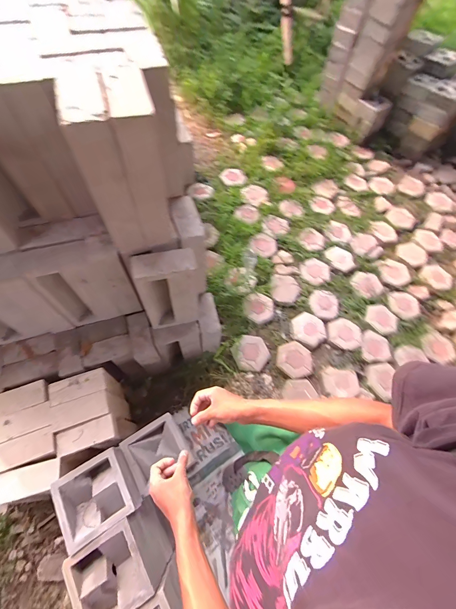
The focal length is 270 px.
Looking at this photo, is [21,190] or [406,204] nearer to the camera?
[21,190]

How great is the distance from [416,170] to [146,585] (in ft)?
9.55

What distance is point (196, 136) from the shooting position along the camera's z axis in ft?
7.33

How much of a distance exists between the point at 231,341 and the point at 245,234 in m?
0.77

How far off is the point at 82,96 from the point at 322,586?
83.3 centimetres

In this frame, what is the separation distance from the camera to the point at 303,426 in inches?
18.32

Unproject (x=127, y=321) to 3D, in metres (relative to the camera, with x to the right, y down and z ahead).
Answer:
(-0.442, 0.075, 1.187)

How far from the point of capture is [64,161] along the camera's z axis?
0.77m

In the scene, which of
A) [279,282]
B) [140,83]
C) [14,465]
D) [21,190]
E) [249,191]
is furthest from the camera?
[249,191]

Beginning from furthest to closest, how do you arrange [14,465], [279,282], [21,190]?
[279,282] > [14,465] > [21,190]

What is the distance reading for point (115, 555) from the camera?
0.78m

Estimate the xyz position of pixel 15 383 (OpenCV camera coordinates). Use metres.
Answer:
(-0.814, 0.300, 1.029)

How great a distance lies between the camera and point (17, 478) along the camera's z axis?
912mm

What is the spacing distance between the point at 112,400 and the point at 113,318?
1.114 ft

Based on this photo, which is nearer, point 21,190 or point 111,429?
point 21,190

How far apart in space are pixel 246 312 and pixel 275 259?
443mm

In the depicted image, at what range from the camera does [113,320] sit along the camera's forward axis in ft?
3.85

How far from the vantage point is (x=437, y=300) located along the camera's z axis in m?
1.77

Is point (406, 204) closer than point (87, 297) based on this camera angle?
No

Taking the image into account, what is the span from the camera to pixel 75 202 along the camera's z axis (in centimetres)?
87.1

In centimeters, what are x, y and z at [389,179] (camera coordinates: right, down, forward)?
(129.9, -100.4, 216.3)

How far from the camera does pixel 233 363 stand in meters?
1.49

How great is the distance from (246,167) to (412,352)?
1700 millimetres
